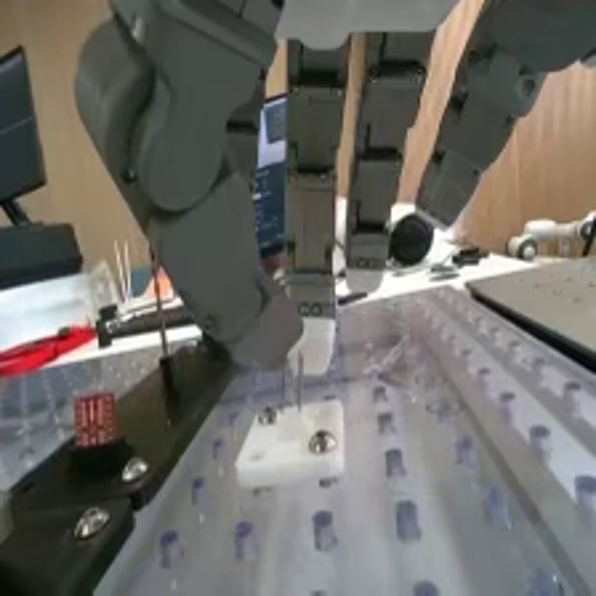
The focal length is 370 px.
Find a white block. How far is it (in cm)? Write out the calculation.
Pixel: (286, 458)
Endpoints: (241, 454), (340, 436)
Size in pixels = sqrt((340 - 241)**2 + (454 - 436)**2) = 101 px
True size ~ 3.7 cm
Distance from the camera = focal length * true size / size in pixels = 370 * 3.7 / 101 = 13.6 cm
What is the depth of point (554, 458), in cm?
11.0
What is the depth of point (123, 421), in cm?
18.8
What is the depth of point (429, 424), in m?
0.142
